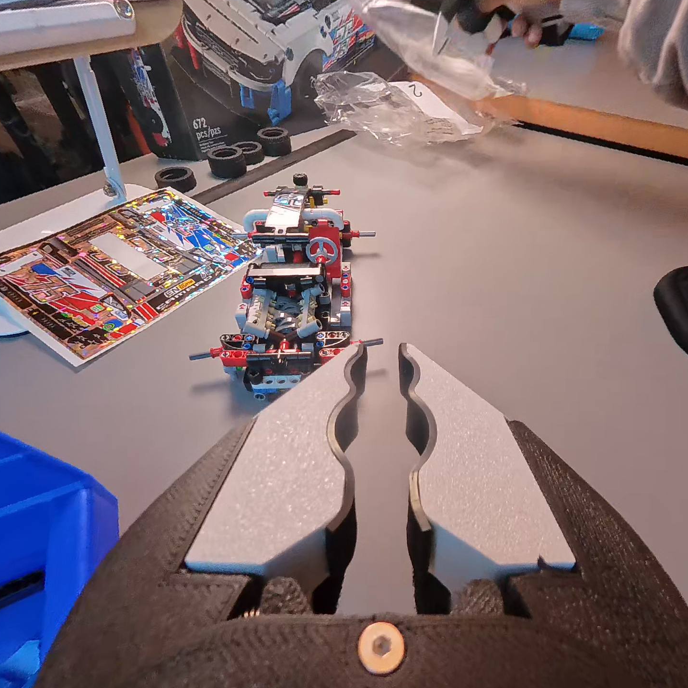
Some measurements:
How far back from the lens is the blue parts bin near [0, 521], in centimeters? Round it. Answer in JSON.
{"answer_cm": 17}
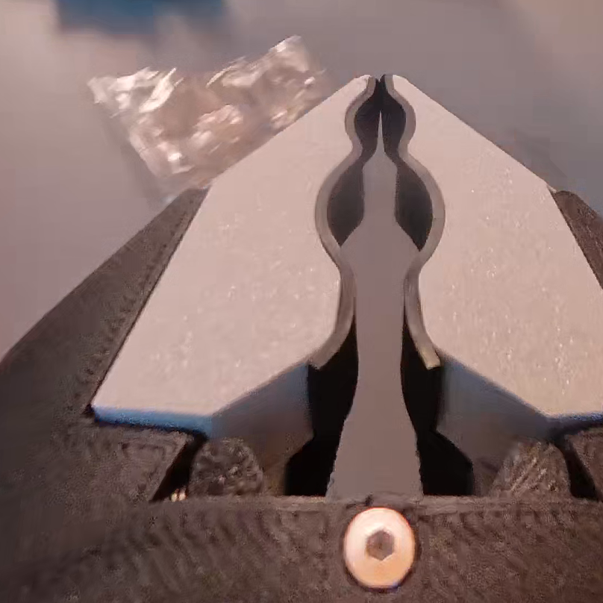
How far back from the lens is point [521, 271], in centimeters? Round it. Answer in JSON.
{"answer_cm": 8}
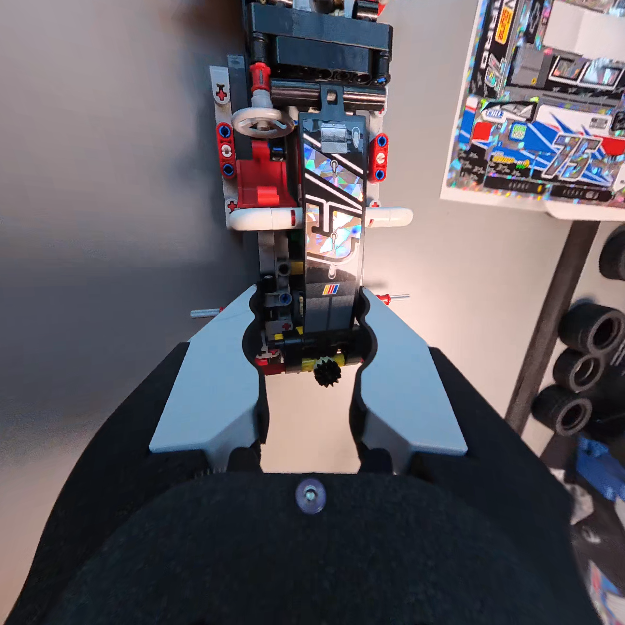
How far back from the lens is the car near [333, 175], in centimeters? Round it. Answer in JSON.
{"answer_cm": 10}
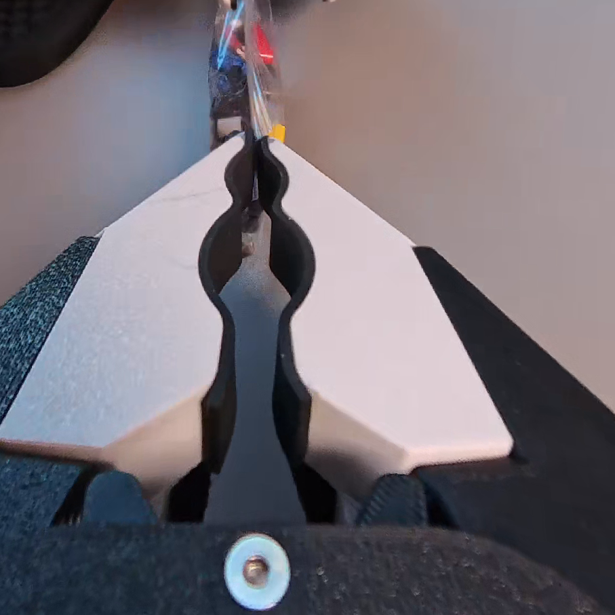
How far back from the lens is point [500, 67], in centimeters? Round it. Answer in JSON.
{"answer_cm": 19}
